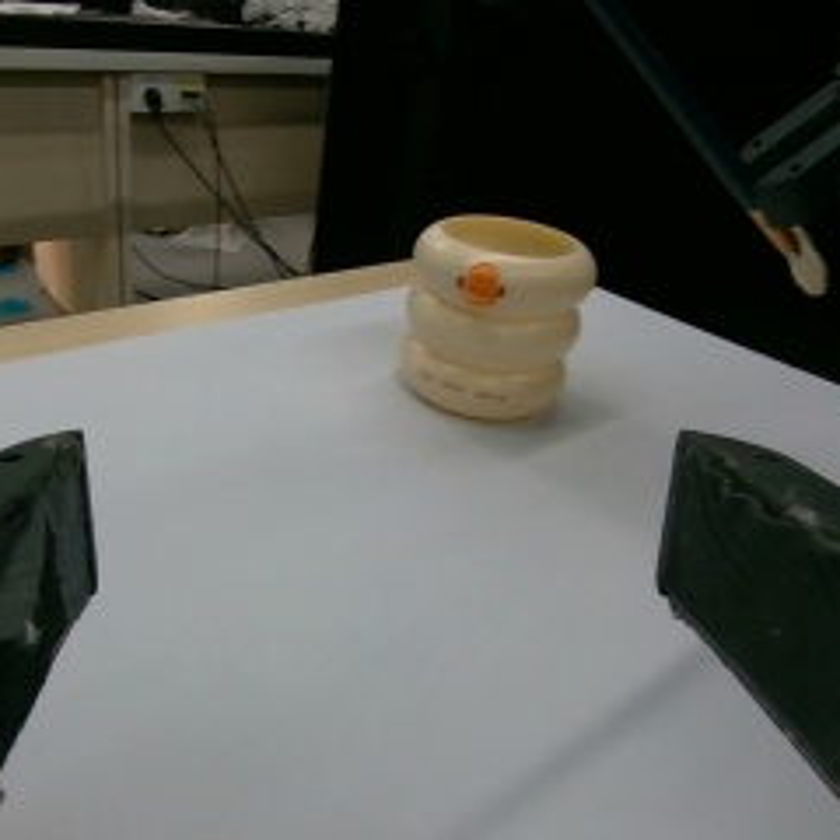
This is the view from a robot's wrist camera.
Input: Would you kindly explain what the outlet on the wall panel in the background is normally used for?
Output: It is normally used to supply electrical power to devices that are plugged into it.
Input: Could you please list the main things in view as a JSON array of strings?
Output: ["cream ringed container", "white tabletop", "dark gripper jaws", "power outlet", "black cables", "desk in the background"]
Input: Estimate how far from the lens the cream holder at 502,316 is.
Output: 41.7 centimetres.
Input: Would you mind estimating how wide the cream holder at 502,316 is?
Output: 9.8 centimetres.
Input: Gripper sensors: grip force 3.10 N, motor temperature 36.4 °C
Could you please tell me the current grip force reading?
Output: The grip force reading is 3.10 N.
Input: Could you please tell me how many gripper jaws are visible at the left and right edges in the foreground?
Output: Two jaws
